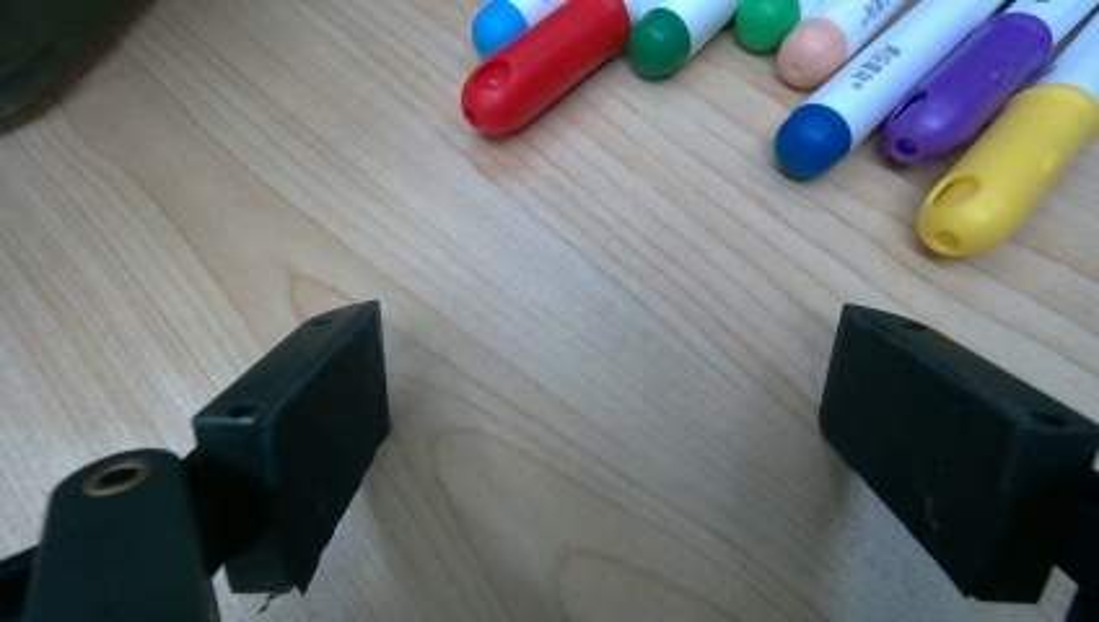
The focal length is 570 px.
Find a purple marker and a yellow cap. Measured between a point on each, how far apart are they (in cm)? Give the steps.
Purple marker: pixel (955, 99), depth ≈ 11.8 cm
Yellow cap: pixel (986, 195), depth ≈ 10.5 cm
Gap across the image ≈ 2.3 cm
Depth gap = 11.8 - 10.5 = 1.3 cm
Total distance = sqrt(gap across the image^2 + depth gap^2) = sqrt(2.3^2 + 1.3^2) = 2.6 cm
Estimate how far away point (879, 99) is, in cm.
12.0
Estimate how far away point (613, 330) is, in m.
0.11
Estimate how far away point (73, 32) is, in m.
0.15
